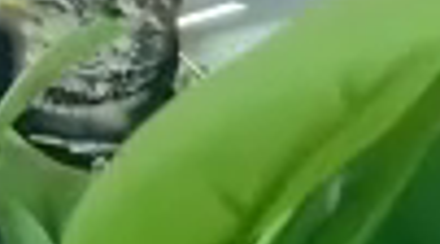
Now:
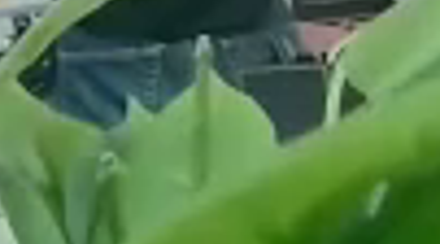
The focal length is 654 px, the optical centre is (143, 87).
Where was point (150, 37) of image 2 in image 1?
out of view
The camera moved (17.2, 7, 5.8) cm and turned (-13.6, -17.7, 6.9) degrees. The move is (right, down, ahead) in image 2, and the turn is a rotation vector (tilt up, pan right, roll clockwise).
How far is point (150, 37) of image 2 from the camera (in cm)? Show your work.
In image 1: out of view, so can't triangulate
Depth by eye: about 86.1 cm
